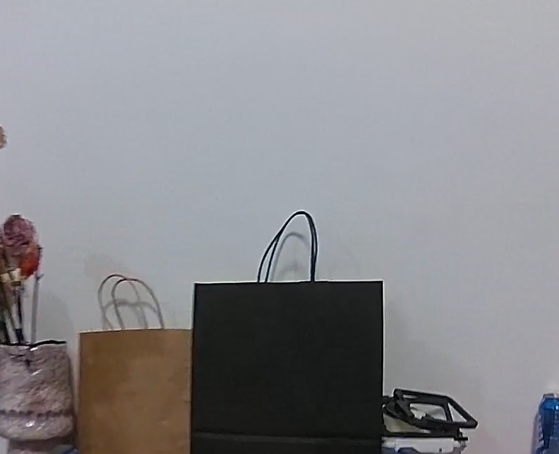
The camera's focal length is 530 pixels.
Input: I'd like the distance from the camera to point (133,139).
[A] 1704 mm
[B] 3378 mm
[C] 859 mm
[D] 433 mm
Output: C
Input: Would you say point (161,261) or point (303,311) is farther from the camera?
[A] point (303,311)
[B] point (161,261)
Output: B
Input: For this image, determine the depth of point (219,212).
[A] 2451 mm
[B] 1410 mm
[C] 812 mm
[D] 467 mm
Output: C
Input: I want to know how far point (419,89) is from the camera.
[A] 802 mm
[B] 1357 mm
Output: A
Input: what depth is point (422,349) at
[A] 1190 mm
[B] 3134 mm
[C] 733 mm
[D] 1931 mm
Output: C
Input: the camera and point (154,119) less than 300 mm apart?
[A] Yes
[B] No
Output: B
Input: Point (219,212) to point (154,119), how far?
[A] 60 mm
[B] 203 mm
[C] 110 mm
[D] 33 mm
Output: B
